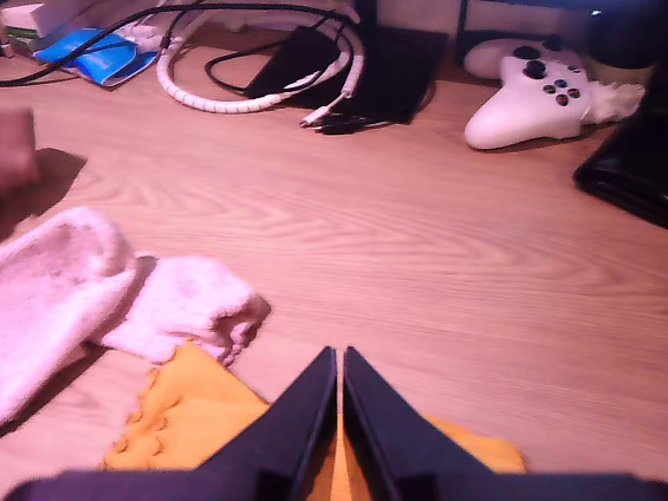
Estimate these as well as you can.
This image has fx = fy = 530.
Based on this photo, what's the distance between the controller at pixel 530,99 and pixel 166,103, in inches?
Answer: 14.3 inches
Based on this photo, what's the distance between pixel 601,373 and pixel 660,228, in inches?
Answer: 5.8 inches
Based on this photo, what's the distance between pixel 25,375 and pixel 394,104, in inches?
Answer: 15.2 inches
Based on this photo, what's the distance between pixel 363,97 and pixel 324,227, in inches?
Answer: 7.0 inches
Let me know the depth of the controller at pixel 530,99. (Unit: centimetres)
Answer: 45.7 centimetres
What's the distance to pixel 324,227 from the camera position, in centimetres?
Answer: 42.7 centimetres
